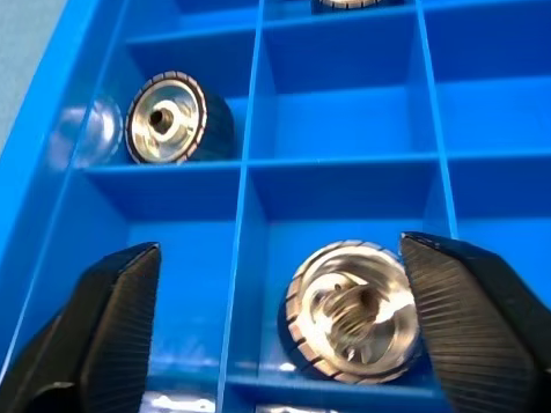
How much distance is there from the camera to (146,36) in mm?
166

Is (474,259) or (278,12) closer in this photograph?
(474,259)

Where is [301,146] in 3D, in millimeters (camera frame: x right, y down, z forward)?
(10, -23, 174)

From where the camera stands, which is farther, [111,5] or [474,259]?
[111,5]

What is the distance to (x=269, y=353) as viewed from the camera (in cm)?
13.7

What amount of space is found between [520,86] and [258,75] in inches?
3.84

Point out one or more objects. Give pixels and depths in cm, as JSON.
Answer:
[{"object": "roller", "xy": [353, 310], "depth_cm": 12.8}]

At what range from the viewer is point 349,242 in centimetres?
13.5

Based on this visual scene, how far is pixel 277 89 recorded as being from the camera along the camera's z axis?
183 mm

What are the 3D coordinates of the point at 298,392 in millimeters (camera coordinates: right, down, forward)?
(5, 46, 114)

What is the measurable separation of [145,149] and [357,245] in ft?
0.254

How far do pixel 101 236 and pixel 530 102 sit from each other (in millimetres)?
157

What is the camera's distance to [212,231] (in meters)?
0.159

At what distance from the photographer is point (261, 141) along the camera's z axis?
0.152 meters

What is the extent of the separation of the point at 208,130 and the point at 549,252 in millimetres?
111

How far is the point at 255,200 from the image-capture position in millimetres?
141

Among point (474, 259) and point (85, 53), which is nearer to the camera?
point (474, 259)

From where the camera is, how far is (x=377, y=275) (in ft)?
0.424
